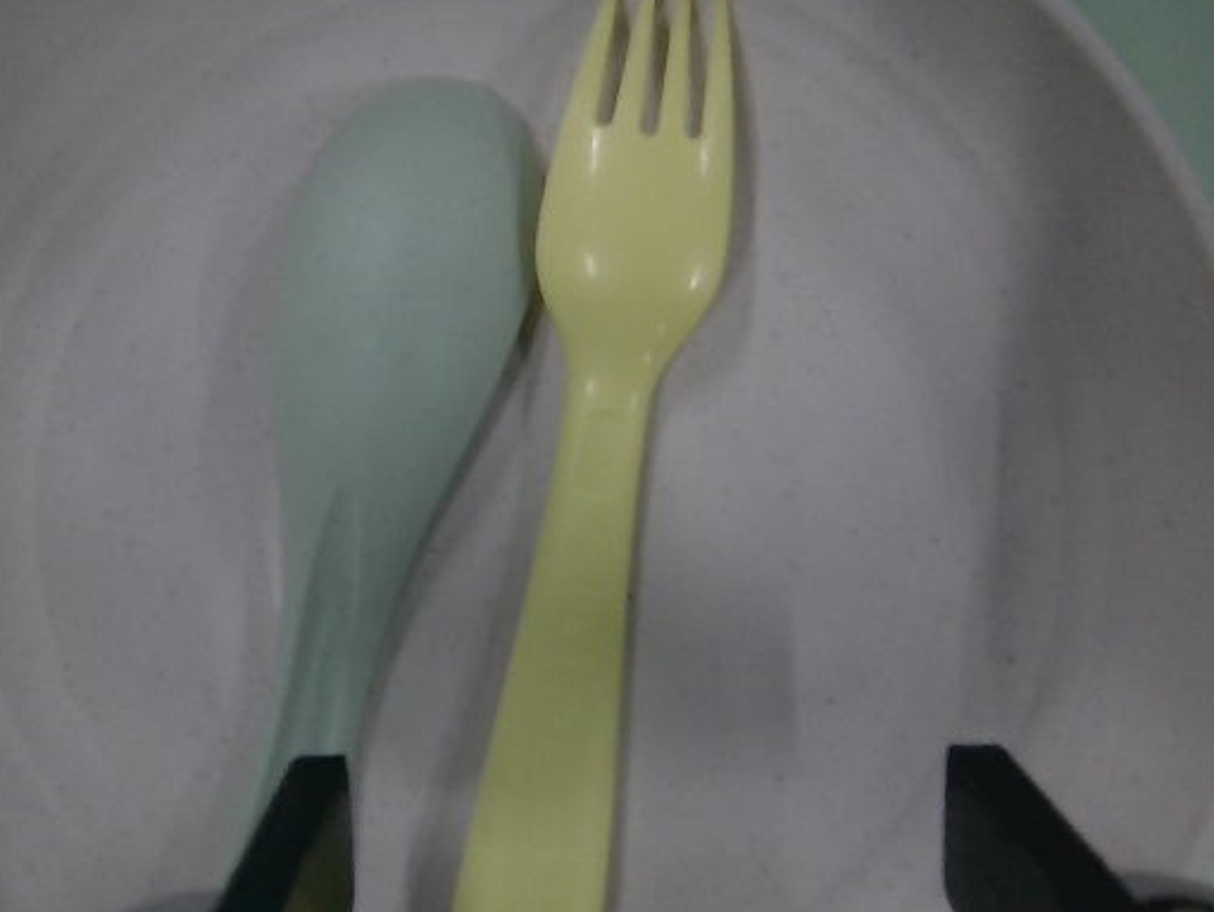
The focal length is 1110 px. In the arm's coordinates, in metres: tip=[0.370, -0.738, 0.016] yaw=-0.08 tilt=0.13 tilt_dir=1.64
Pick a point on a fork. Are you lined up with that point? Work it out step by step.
Fork: pixel (631, 244)
Going straight down, the gripper lands at: (639, 768)
Error right in the picture ≈ 0.000 m
Error up in the picture ≈ 0.078 m
Picture right, in the arm's axes = (cos(yaw), sin(yaw)) = (cos(-0.08), sin(-0.08)) = (0.997, -0.080)
Picture up, in the arm's axes = (-sin(yaw), cos(yaw)) = (0.080, 0.997)
Move = error right * picture right + error up * picture up = 0.000 * (0.997, -0.080) + 0.078 * (0.080, 0.997) = (0.006, 0.078) m
New position = tip + move = (0.370, -0.738) + (0.006, 0.078) = (0.376, -0.660) m
Distance to move = sqrt(0.006^2 + 0.078^2) = 0.078 m
Lined up (within 0.02 m)? 0.078 >= 0.02, so no
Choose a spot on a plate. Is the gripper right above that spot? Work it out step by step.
Plate: pixel (960, 503)
Going straight down, the gripper lands at: (639, 768)
Error right in the picture ≈ 0.048 m
Error up in the picture ≈ 0.040 m
Picture right, in the arm's axes = (cos(yaw), sin(yaw)) = (cos(-0.08), sin(-0.08)) = (0.997, -0.080)
Picture up, in the arm's axes = (-sin(yaw), cos(yaw)) = (0.080, 0.997)
Move = error right * picture right + error up * picture up = 0.048 * (0.997, -0.080) + 0.040 * (0.080, 0.997) = (0.051, 0.036) m
New position = tip + move = (0.370, -0.738) + (0.051, 0.036) = (0.421, -0.702) m
Distance to move = sqrt(0.051^2 + 0.036^2) = 0.062 m
Lined up (within 0.02 m)? 0.062 >= 0.02, so no
